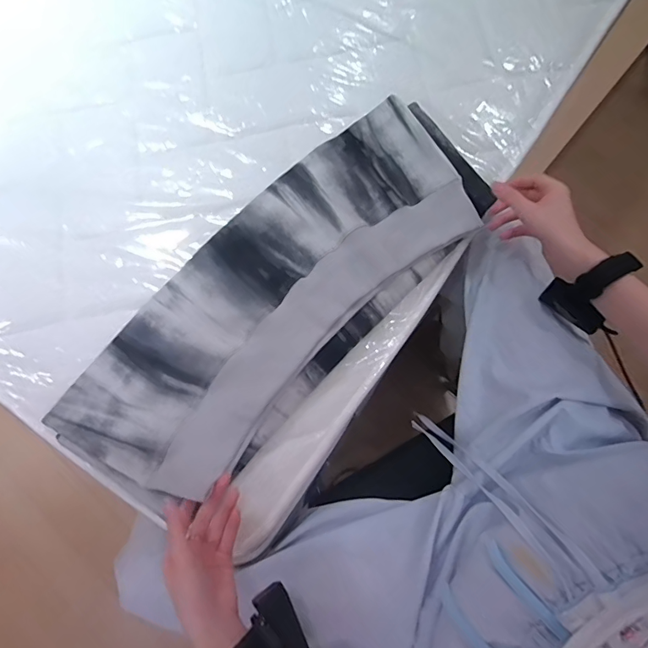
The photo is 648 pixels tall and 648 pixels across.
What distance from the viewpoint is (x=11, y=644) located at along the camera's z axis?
2.915 feet

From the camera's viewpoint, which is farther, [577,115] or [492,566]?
[577,115]

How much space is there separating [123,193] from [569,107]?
1192mm

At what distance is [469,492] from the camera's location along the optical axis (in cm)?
47.4

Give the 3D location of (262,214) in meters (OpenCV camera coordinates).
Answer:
(-0.076, -0.135, 0.526)

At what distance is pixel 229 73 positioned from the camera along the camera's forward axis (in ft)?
2.073

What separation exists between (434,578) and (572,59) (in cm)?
73.6

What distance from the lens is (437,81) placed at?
0.614 metres

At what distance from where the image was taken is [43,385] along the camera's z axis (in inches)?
20.64

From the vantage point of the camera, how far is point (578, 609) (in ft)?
1.108

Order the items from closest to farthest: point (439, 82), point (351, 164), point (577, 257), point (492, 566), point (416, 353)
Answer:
point (492, 566) < point (577, 257) < point (351, 164) < point (439, 82) < point (416, 353)

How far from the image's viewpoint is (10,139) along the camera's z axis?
0.601m

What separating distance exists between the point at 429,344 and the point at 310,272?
58.5cm

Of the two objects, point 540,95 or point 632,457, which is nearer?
point 632,457

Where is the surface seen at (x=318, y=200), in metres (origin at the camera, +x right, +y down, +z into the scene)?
(-0.006, -0.150, 0.517)

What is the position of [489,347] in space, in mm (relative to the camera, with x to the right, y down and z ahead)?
(208, 30, 534)

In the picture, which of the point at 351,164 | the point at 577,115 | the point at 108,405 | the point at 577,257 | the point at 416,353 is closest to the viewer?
the point at 577,257

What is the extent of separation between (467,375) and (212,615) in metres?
0.387

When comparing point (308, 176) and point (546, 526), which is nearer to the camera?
point (546, 526)

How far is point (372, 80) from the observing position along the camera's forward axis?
0.616 m

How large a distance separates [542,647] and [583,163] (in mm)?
1292

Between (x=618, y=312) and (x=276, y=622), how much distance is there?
0.455 metres

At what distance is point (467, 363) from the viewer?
1.818 feet
